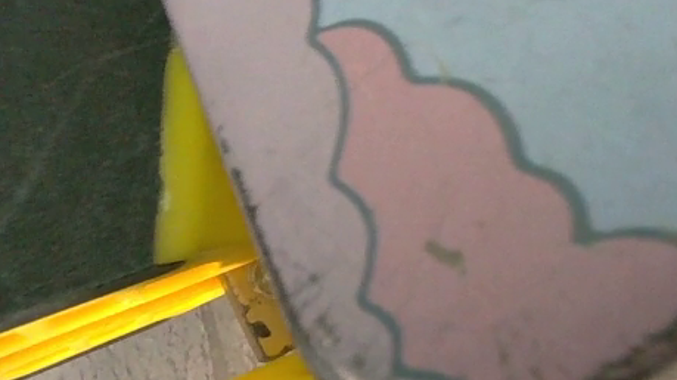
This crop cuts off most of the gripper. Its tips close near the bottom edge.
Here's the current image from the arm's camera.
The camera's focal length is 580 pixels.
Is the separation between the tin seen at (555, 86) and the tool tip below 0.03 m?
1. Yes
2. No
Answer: 2
